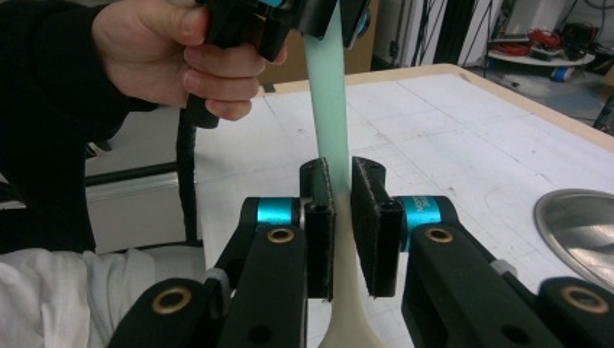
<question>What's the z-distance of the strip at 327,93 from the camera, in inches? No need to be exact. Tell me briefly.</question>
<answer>The z-distance from the camera to the strip at 327,93 is 4 inches.</answer>
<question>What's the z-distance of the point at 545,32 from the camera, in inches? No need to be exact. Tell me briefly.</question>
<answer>The z-distance from the camera to the point at 545,32 is 98 inches.</answer>
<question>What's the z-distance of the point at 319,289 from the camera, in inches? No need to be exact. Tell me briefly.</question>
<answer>The z-distance from the camera to the point at 319,289 is 3 inches.</answer>
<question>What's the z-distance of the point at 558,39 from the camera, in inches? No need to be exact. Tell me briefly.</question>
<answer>The z-distance from the camera to the point at 558,39 is 95 inches.</answer>
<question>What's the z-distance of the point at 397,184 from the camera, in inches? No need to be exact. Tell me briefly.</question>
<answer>The z-distance from the camera to the point at 397,184 is 14 inches.</answer>
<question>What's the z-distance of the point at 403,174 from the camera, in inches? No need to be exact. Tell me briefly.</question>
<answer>The z-distance from the camera to the point at 403,174 is 14 inches.</answer>
